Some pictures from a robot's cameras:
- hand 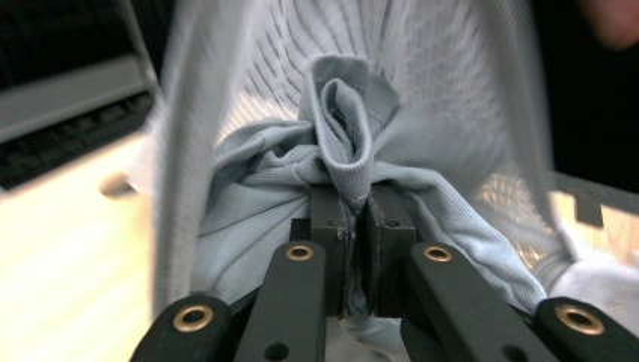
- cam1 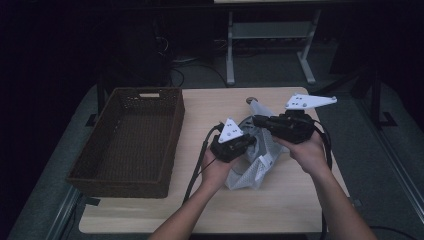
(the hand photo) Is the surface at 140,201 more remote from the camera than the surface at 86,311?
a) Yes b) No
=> a
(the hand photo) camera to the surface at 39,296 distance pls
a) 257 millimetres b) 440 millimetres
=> a
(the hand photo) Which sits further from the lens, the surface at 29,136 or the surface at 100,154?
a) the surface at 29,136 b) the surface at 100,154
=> a
